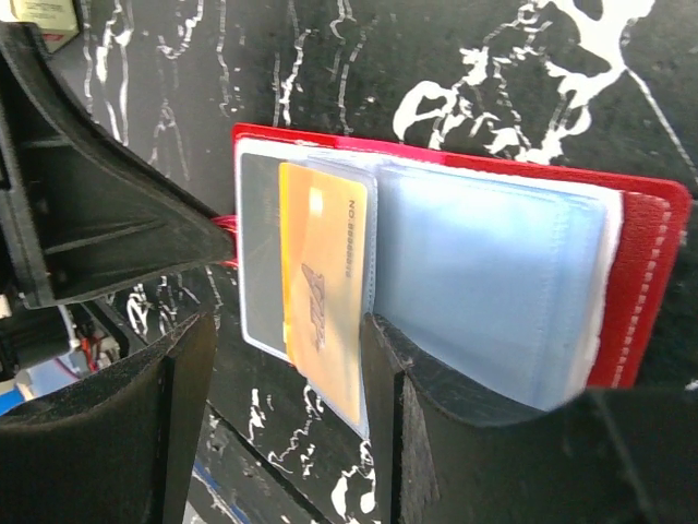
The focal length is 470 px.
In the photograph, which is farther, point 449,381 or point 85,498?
point 449,381

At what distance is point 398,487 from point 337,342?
81 mm

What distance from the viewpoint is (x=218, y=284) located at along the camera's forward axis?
248 millimetres

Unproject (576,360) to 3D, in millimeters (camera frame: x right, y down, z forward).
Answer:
(59, 26, 127)

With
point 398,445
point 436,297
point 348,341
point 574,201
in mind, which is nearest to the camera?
point 398,445

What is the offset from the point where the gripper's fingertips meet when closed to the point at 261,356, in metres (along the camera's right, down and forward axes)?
(-0.025, 0.029, 0.093)

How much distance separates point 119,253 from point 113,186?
0.03m

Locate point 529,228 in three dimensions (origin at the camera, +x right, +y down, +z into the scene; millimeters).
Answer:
(45, -8, 123)

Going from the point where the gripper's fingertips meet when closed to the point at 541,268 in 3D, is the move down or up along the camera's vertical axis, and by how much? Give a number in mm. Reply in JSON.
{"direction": "up", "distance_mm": 18}

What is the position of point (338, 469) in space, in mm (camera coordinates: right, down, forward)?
(-5, 99, 225)

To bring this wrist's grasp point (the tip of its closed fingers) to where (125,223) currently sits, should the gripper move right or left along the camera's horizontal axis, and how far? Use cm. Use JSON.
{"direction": "left", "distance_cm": 6.7}

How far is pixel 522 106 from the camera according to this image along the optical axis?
12.7 cm

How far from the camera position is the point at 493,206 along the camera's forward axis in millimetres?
127

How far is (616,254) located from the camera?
12.0 centimetres

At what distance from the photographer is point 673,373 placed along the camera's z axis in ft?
0.40

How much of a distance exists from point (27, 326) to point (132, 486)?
0.39 meters

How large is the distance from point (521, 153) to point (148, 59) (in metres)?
0.19

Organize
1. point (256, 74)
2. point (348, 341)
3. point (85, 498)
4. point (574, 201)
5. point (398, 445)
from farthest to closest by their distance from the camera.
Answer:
point (256, 74) → point (348, 341) → point (574, 201) → point (398, 445) → point (85, 498)

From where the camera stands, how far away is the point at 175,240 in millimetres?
192

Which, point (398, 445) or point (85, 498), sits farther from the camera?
point (398, 445)

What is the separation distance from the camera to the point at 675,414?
3.4 centimetres

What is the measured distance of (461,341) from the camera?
0.463 ft

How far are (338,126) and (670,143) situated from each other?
0.10m

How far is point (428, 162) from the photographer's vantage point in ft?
0.48

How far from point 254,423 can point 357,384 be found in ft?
0.41

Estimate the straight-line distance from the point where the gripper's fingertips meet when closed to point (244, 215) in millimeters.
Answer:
67

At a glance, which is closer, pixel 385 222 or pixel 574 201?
pixel 574 201
